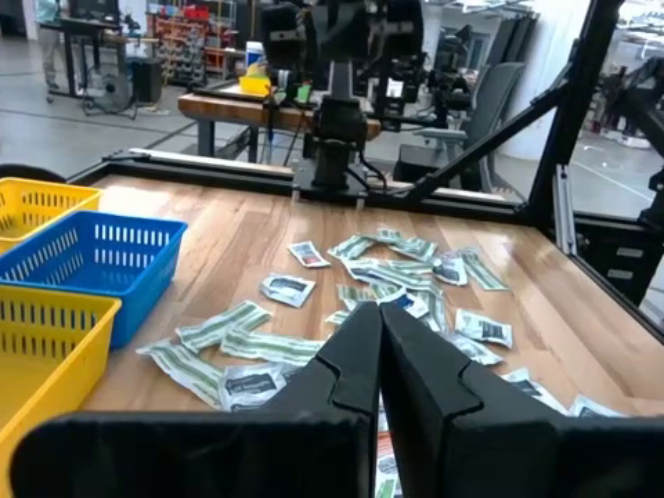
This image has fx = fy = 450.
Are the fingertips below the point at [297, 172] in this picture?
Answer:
Yes.
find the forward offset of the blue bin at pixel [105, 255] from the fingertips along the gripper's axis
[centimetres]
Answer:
33.0 centimetres.
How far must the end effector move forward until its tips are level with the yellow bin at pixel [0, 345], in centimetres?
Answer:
18.1 centimetres.
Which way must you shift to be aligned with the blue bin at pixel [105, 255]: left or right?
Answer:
Left.
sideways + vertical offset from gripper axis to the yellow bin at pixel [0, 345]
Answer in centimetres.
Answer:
25.5 centimetres left, 11.7 centimetres down.
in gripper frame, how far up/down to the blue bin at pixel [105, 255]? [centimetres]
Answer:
10.2 centimetres down.
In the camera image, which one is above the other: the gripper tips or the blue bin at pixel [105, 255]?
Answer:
The blue bin at pixel [105, 255].
